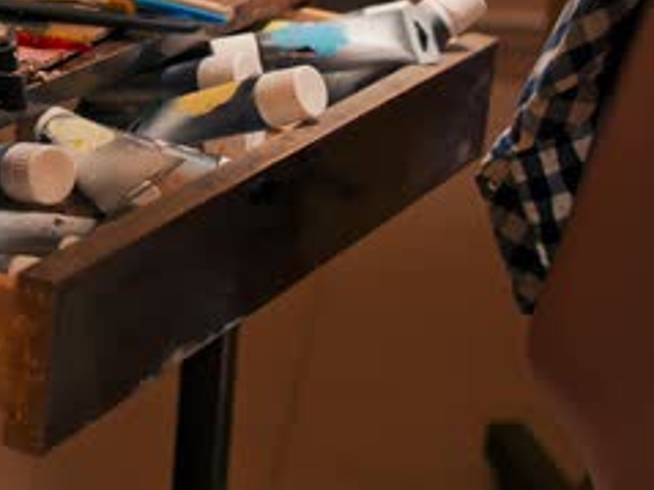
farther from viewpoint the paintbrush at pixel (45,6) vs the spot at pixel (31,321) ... the paintbrush at pixel (45,6)
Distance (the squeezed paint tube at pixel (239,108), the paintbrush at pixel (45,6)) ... 0.5ft
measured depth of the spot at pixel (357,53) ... 6.9ft
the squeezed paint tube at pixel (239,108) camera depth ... 6.5ft
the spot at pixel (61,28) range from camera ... 6.7ft
